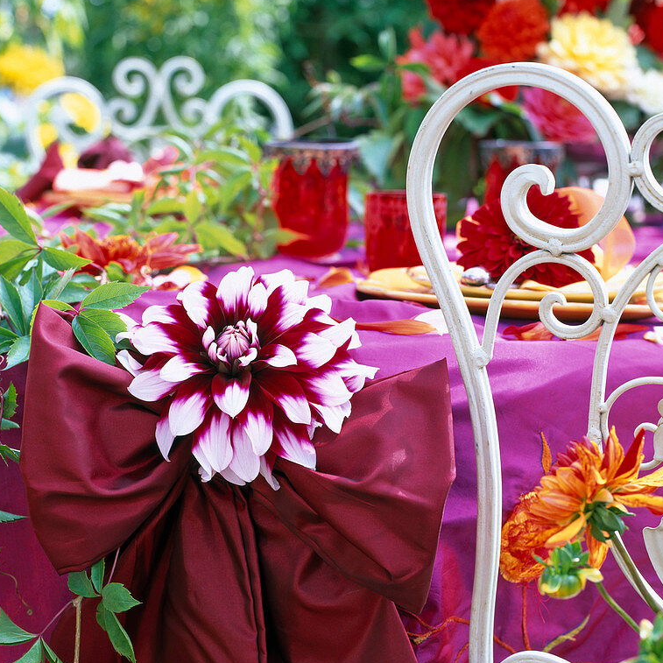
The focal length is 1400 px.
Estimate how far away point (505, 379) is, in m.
0.876
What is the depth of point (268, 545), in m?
0.849
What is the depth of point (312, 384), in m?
0.809
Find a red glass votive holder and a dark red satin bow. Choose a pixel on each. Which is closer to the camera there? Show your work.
Red glass votive holder: at (312, 193), depth ≈ 118.7 cm
Dark red satin bow: at (241, 592), depth ≈ 83.6 cm
Comparison: 83.6 < 118.7
Answer: dark red satin bow
